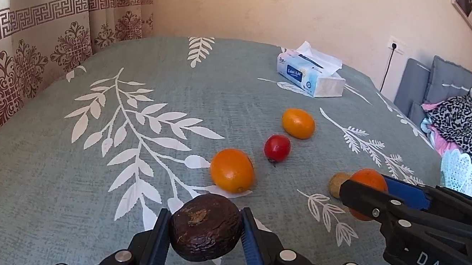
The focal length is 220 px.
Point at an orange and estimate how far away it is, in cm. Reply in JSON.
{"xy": [232, 172], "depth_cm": 17.9}
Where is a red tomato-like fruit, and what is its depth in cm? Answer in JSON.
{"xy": [278, 145], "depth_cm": 21.5}
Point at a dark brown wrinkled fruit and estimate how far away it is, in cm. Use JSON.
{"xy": [206, 227], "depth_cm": 10.2}
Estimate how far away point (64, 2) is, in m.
0.334
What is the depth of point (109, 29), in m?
0.531
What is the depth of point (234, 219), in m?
0.107
